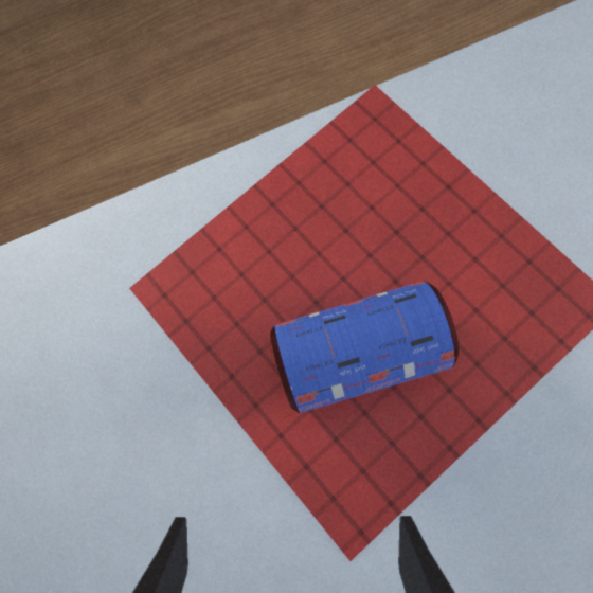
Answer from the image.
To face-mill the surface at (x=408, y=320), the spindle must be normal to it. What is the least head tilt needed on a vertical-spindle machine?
7 deg
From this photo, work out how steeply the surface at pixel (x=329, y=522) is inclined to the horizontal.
0 deg
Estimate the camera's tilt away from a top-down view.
14 deg
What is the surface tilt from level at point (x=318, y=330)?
28 deg
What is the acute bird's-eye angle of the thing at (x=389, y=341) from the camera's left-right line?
16 deg
